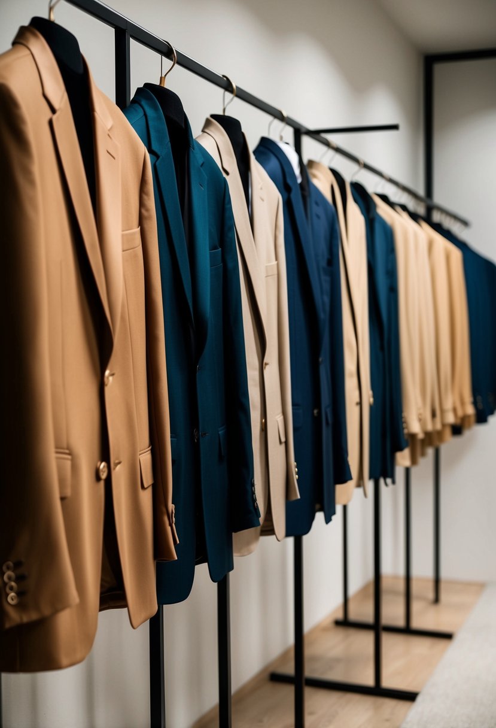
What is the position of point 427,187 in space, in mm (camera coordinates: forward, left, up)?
(5148, -1087, 1071)

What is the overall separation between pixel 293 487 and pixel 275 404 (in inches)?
8.5

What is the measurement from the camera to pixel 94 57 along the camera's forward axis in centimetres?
216

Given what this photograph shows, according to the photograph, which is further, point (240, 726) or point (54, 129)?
point (240, 726)

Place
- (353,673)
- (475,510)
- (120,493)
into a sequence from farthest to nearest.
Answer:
(475,510) > (353,673) > (120,493)

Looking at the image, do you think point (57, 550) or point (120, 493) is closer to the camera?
point (57, 550)

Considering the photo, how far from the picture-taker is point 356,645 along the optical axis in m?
3.73

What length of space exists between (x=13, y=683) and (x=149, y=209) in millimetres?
1165

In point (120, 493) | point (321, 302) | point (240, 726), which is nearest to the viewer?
point (120, 493)

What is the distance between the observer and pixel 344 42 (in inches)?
157

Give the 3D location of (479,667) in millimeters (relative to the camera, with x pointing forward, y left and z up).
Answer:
(3463, -943, -1237)

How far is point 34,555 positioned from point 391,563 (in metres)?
4.18

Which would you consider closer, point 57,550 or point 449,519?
point 57,550

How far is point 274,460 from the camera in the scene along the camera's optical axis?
79.7 inches

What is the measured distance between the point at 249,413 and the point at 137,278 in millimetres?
465

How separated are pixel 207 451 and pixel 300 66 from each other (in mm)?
2372

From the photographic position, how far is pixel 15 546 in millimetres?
1118

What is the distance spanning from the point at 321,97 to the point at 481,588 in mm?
2871

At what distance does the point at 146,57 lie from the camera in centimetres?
244

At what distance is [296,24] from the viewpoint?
11.4 feet

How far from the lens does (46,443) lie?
1130mm

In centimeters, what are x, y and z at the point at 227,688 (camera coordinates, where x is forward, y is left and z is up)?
(198, 5, -76)

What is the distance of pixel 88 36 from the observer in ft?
7.00
